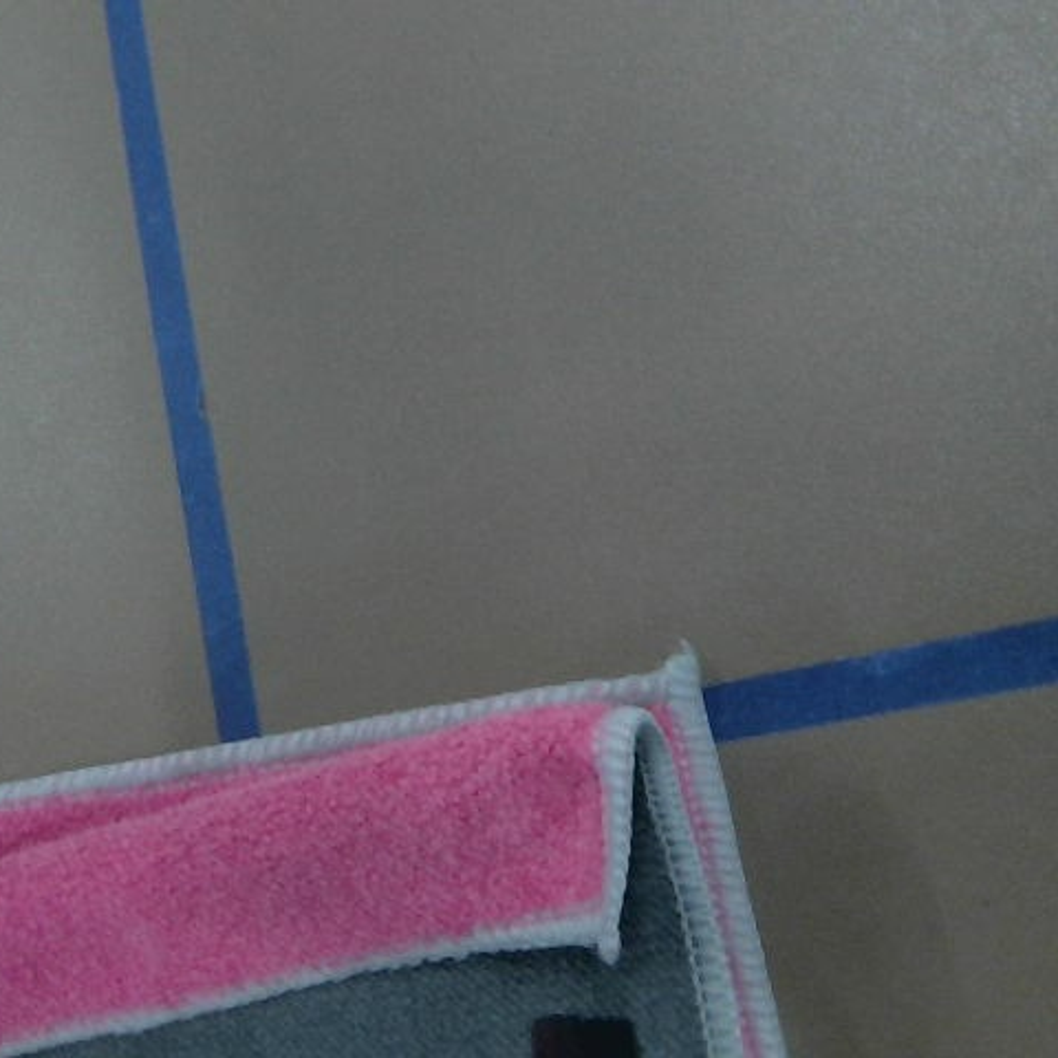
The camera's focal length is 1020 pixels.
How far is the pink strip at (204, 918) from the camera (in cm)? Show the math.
Physical size ≈ 4.3 cm
Edge pixels: (181, 785), (219, 1004)
Apparent size = √((219 − 181)² + (1004 − 785)²) = 222 px
Distance from the camera = focal length × physical size ÷ apparent size = 1020 × 4.3 ÷ 222 = 19.8 cm
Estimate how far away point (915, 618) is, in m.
0.171
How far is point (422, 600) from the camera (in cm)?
20.1
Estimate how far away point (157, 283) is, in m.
0.232
